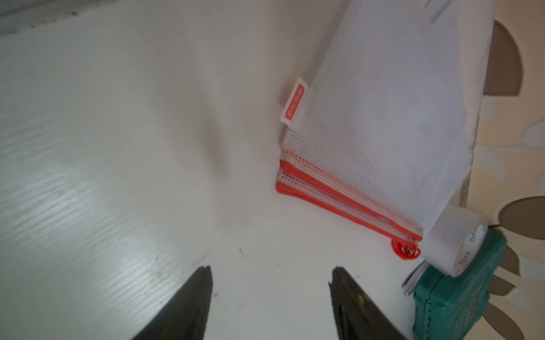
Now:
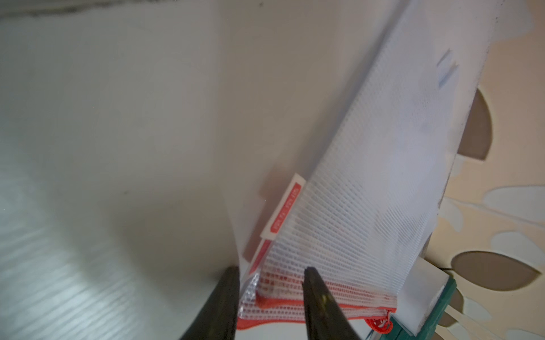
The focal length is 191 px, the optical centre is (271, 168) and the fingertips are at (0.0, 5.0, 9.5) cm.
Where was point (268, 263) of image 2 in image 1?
[287, 143]
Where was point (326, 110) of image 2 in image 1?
[324, 32]
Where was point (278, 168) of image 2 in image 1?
[289, 81]
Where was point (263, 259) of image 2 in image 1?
[283, 139]
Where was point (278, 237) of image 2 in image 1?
[291, 125]
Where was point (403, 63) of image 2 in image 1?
out of view
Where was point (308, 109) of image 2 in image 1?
[310, 31]
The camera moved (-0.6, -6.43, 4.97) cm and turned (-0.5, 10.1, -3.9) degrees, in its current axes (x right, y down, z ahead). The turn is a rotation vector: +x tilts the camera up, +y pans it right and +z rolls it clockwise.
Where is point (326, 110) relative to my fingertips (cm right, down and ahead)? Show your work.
Match in image 1: (324, 32)
Lens distortion: small, but non-square pixels can throw off triangulation
Estimated depth ≈ 9.4 cm
Right of the camera = (x − centre x) × depth / focal length = (326 − 271) × 9.4 / 191 = 2.7 cm
Down from the camera = (y − centre y) × depth / focal length = (110 − 168) × 9.4 / 191 = -2.9 cm
Offset = (right, down, depth) − fingertips = (2.7, -2.9, 9.4) − (0.0, 5.0, 9.5) = (2.7, -7.9, -0.1) cm
Would the fingertips close on that exact spot? no
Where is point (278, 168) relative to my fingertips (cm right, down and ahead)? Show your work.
Match in image 1: (289, 81)
Lens distortion: small
Corrected for the turn = (289, 81) rotated by (0.5, -10.1, 3.9) degrees = (261, 80)
Disparity in y = 80 − 168 = -88 px
Pixels from centre = 80 − 168 = -88 px
Depth = (focal length × move down − pixels from centre × move ahead) / disparity = (191 × (-6.43) − (-88) × 4.97) / (-88) = (-1228.13 − (-437.36)) / (-88) = -790.77 / (-88) = 9.0 cm
Right of the camera = (x − centre x) × depth / focal length = (278 − 271) × 9.0 / 191 = 0.3 cm
Down from the camera = (y − centre y) × depth / focal length = (168 − 168) × 9.0 / 191 = 0.0 cm
Offset = (right, down, depth) − fingertips = (0.3, 0.0, 9.0) − (0.0, 5.0, 9.5) = (0.3, -5.0, -0.5) cm
Would the fingertips close on that exact spot? no
